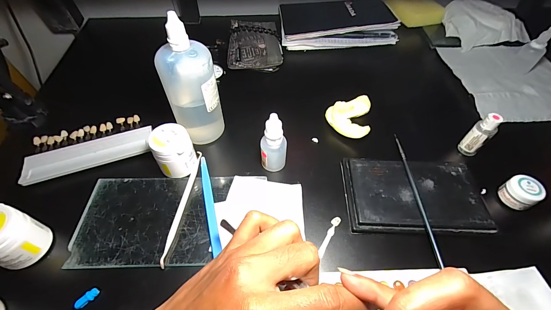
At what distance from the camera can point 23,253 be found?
0.245m

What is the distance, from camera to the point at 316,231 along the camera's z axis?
28.5 cm

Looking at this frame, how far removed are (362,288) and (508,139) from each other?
642mm

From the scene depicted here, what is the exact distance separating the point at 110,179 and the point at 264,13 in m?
0.474

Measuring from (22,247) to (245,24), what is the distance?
41.5 cm

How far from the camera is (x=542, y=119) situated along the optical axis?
15.47 inches

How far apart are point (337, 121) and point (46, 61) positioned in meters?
0.601

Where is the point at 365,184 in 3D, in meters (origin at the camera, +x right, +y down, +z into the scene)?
(0.105, 0.034, 0.309)

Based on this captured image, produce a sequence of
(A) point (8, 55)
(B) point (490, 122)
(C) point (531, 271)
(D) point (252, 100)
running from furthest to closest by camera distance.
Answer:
(A) point (8, 55) → (D) point (252, 100) → (B) point (490, 122) → (C) point (531, 271)

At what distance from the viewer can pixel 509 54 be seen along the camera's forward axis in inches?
18.77

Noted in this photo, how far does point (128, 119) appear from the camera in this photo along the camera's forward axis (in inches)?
14.62

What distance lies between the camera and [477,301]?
12.3 centimetres

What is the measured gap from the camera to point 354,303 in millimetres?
159

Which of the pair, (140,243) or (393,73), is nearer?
(140,243)

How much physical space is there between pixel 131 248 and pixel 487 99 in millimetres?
521

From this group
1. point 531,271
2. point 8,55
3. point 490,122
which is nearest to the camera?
point 531,271

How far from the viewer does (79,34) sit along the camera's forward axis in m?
0.535

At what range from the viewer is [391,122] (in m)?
0.529

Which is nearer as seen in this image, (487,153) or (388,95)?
(388,95)

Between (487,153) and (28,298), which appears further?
(487,153)

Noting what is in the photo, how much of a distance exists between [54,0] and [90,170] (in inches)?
14.63

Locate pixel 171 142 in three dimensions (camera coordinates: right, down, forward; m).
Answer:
(-0.114, -0.013, 0.292)

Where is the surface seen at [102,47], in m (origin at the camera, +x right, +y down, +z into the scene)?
(-0.377, -0.236, 0.582)
